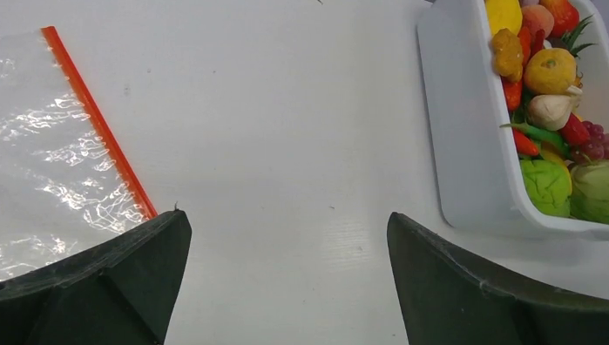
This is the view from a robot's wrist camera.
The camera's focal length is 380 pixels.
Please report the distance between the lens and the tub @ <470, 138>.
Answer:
0.492 m.
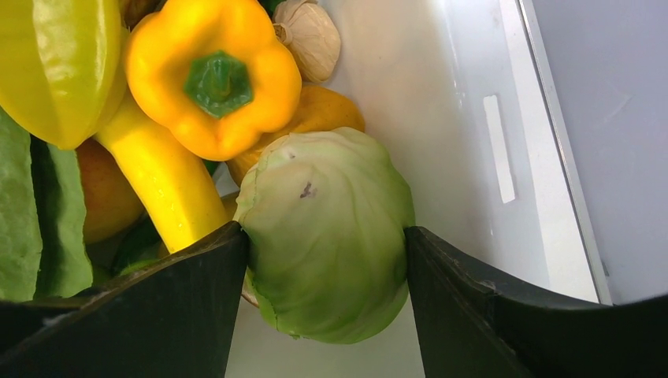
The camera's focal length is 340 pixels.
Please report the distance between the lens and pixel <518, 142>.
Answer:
0.113 m.
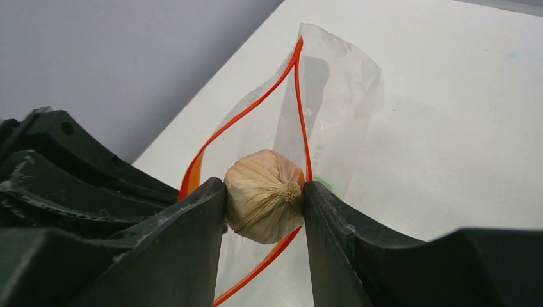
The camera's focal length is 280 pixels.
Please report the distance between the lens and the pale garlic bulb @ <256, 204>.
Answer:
0.126 m.
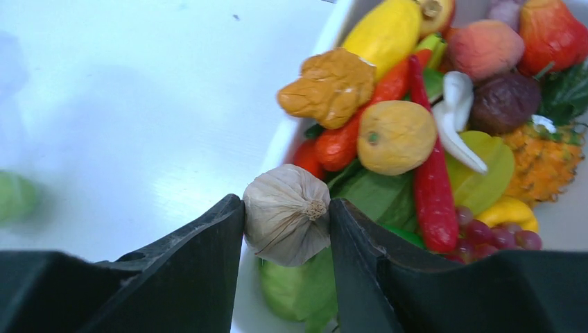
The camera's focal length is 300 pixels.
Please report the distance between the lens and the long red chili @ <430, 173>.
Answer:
0.240 m.
